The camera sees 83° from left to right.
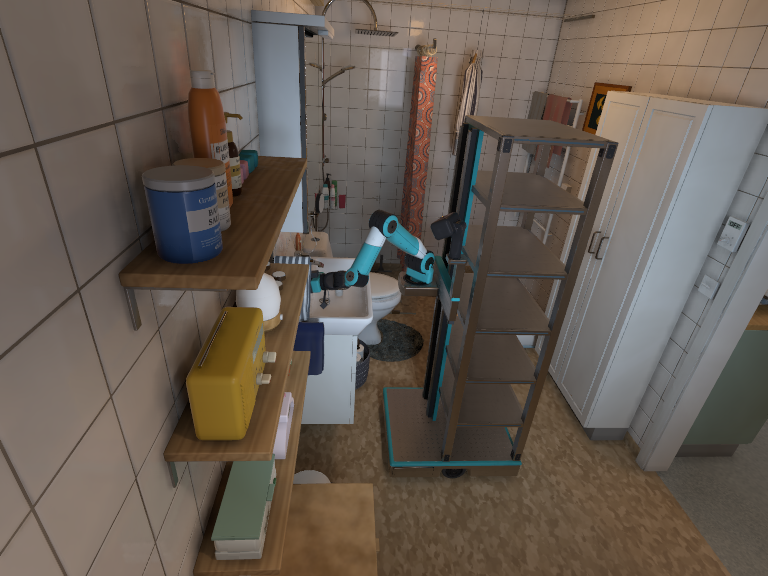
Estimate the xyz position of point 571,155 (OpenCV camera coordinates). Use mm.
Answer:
(1372, -970, 3160)

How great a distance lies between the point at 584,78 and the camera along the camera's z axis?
9.881 feet

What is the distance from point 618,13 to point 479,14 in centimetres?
104.5

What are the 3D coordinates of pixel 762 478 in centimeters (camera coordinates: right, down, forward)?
(203.3, 102.3, 231.9)

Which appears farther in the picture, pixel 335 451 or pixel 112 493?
pixel 335 451

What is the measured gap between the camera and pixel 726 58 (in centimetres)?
187.5

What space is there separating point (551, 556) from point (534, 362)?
142.3cm

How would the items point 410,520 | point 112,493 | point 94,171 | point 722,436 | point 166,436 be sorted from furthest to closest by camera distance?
point 722,436
point 410,520
point 166,436
point 112,493
point 94,171

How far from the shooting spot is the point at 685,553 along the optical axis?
1924 mm

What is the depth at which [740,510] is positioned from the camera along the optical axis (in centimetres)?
213.6

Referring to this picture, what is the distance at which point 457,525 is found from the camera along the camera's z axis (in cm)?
196.9

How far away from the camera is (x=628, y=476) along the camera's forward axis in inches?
89.47

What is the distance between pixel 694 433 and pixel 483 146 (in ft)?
8.56

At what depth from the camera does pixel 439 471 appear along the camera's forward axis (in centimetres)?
211.9

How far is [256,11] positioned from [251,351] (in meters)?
0.99

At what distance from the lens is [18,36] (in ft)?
1.21

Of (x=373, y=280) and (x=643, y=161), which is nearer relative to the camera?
(x=643, y=161)

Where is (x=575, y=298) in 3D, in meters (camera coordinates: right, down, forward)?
(1.128, 0.062, 2.544)

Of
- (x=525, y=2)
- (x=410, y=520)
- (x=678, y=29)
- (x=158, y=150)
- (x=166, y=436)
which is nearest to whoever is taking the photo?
(x=158, y=150)

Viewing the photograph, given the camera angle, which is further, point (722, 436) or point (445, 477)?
point (722, 436)

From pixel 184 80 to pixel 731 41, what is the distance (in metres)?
2.26

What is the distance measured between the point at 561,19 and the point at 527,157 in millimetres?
1045

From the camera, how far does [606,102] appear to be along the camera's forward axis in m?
2.29
